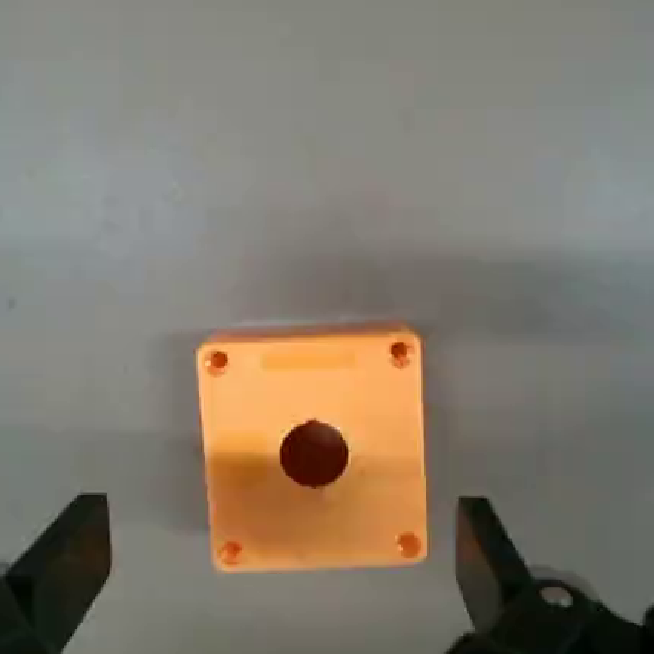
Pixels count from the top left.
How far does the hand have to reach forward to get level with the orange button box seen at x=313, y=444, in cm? 4.7 cm
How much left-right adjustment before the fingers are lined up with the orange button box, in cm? right 0.6 cm
